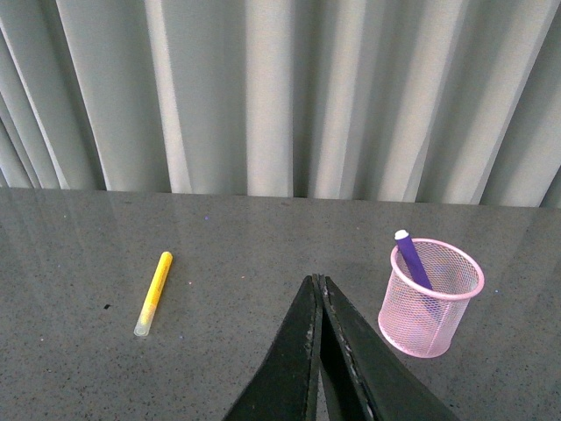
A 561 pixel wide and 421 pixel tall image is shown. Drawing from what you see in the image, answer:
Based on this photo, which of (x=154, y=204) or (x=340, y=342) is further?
(x=154, y=204)

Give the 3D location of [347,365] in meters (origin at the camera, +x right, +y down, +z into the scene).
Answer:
(0.013, 0.029, 0.067)

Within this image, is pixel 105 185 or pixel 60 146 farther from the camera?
pixel 105 185

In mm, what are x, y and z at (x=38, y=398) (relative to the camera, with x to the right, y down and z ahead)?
(-226, 170, 323)

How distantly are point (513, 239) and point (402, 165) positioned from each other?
0.715ft

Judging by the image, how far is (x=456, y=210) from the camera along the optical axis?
0.66 m

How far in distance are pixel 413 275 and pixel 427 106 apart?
31.0 cm

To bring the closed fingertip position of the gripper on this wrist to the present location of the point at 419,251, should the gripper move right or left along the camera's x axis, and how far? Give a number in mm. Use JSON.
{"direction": "right", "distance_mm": 147}

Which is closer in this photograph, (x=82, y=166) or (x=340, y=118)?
(x=340, y=118)

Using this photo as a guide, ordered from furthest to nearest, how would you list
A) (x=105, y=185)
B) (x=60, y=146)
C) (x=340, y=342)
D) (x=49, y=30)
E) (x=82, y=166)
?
(x=105, y=185), (x=82, y=166), (x=60, y=146), (x=49, y=30), (x=340, y=342)

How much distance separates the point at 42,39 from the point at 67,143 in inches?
6.61

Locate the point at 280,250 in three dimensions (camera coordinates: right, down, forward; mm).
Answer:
(-1, 52, 527)

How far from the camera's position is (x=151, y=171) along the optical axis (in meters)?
0.68

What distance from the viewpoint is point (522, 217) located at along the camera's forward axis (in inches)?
25.10

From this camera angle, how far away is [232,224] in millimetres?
584

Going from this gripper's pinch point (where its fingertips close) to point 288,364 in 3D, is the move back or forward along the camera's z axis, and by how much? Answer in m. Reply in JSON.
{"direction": "back", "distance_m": 0.037}

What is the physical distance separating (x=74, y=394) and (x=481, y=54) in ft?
2.31

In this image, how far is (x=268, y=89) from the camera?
0.55 m

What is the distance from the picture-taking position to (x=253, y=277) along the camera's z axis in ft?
1.55

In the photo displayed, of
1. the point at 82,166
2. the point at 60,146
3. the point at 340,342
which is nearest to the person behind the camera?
the point at 340,342

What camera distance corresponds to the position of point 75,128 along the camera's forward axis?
0.62 m

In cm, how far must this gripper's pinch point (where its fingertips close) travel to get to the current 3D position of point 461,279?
33.2

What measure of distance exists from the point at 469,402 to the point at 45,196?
0.72 m

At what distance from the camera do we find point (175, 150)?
61.9 cm

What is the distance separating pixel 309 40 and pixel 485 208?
1.471 feet

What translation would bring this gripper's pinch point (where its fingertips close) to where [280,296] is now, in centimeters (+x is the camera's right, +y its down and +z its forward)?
(-0.9, 8.1, 34.4)

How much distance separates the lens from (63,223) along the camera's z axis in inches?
22.53
